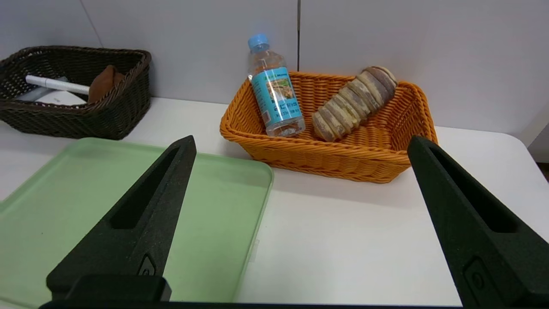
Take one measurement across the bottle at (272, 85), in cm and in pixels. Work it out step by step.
Actual size ~ 6.0 cm
Endpoints: (254, 91), (290, 80)
Size in the image = sqrt((290 - 254)**2 + (91 - 80)**2) = 38 px
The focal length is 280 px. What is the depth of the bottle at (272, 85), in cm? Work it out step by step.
Depth = focal length * actual size / size in the image = 280 * 6.0 / 38 = 44.2 cm
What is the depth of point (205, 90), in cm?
58.2
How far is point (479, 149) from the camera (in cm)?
47.3
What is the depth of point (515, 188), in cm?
41.3
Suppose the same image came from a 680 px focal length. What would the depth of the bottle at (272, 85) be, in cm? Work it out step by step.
Depth = focal length * actual size / size in the image = 680 * 6.0 / 38 = 107.4 cm
